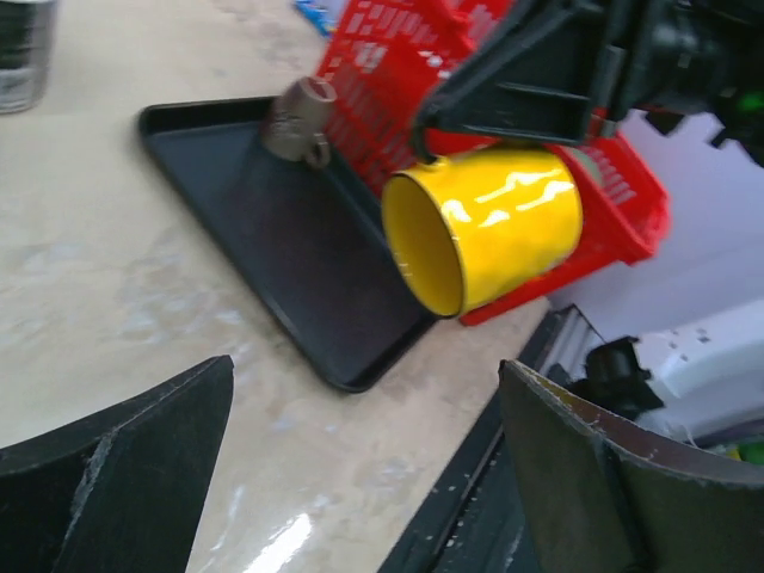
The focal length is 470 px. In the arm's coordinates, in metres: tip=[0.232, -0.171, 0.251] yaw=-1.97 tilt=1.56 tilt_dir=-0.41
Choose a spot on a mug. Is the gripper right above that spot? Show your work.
Mug: pixel (479, 221)
Where the gripper would land: (161, 528)
Error right in the picture ≈ 0.056 m
Error up in the picture ≈ 0.096 m
Picture right, in the arm's axes = (cos(yaw), sin(yaw)) = (cos(-1.97), sin(-1.97)) = (-0.389, -0.921)
Picture up, in the arm's axes = (-sin(yaw), cos(yaw)) = (0.921, -0.389)
Move = error right · picture right + error up · picture up = 0.056 · (-0.389, -0.921) + 0.096 · (0.921, -0.389) = (0.067, -0.089) m
Goal = tip + move = (0.232, -0.171) + (0.067, -0.089) = (0.299, -0.260) m
Distance to move = √(0.067² + (-0.089)²) = 0.111 m
Lined up (within 0.02 m)? 0.111 ≥ 0.02, so no
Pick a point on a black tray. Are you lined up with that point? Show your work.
Black tray: pixel (299, 227)
Where the gripper would land: (161, 528)
Error right in the picture ≈ 0.051 m
Error up in the picture ≈ 0.312 m
Picture right, in the arm's axes = (cos(yaw), sin(yaw)) = (cos(-1.97), sin(-1.97)) = (-0.389, -0.921)
Picture up, in the arm's axes = (-sin(yaw), cos(yaw)) = (0.921, -0.389)
Move = error right · picture right + error up · picture up = 0.051 · (-0.389, -0.921) + 0.312 · (0.921, -0.389) = (0.268, -0.168) m
Goal = tip + move = (0.232, -0.171) + (0.268, -0.168) = (0.500, -0.339) m
Distance to move = √(0.268² + (-0.168)²) = 0.316 m
Lined up (within 0.02 m)? 0.316 ≥ 0.02, so no
